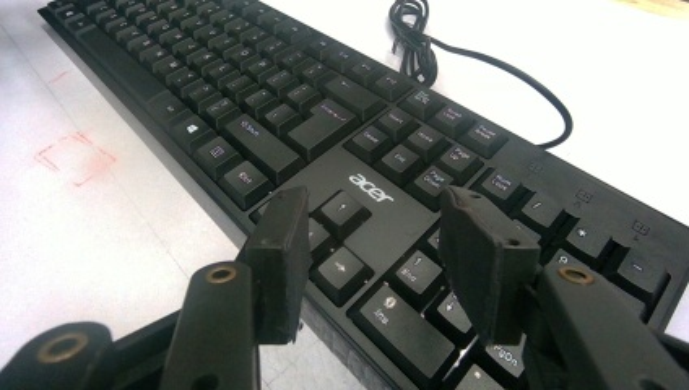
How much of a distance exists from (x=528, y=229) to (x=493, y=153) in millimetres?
42

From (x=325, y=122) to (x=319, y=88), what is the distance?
31 millimetres

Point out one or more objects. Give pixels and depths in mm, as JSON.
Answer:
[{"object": "arrow keys", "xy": [342, 268], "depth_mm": 133}]

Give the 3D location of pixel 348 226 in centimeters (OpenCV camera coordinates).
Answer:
(0.2, 1.3, 14.6)

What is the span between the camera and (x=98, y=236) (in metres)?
0.166

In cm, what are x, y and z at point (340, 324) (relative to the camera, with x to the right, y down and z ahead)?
(-0.1, 4.6, 12.5)

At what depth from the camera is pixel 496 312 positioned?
0.074 m

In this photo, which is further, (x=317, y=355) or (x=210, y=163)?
(x=210, y=163)

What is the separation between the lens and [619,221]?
143mm

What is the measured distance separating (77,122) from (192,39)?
8.9cm

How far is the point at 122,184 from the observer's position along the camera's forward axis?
0.186 metres

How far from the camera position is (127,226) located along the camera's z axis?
0.169 metres

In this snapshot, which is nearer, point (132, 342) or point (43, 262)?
point (132, 342)

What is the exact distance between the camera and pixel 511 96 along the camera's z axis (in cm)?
22.5

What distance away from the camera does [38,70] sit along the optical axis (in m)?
0.252

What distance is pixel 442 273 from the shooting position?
0.131 meters

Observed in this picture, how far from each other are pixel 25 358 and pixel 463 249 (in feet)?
0.278

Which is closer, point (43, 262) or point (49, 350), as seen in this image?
point (49, 350)
